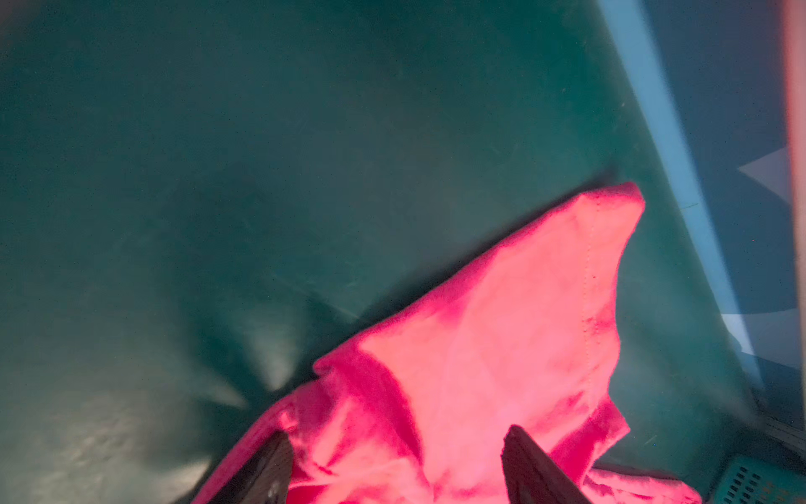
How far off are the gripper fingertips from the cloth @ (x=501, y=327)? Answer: 0.067 metres
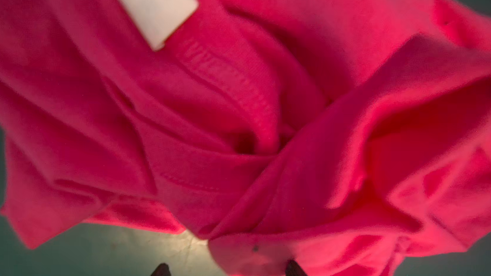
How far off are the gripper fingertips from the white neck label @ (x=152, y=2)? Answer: 0.107 metres
